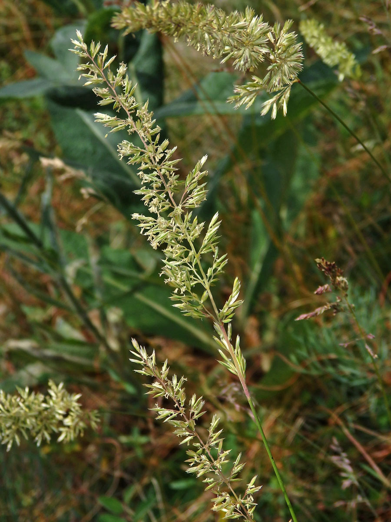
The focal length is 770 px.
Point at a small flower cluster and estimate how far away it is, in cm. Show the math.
Pixel: (326, 288)
Edges: (320, 315), (336, 264)
Size in the image = sqrt((336 - 320)^2 + (315 - 264)^2) = 53 px
Physical size: about 1.5 cm
Depth = focal length * physical size / size in the image = 770 * 1.5 / 53 = 21.8 cm
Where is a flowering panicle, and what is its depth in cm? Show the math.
Pixel: (168, 201)
Edges: (80, 34), (244, 379)
Size in the image = sqrt((244 - 80)^2 + (379 - 34)^2) = 382 px
Physical size: about 9.3 cm
Depth = focal length * physical size / size in the image = 770 * 9.3 / 382 = 18.7 cm
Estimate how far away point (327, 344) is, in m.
0.33
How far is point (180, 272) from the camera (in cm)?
18.8
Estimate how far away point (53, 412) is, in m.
0.23
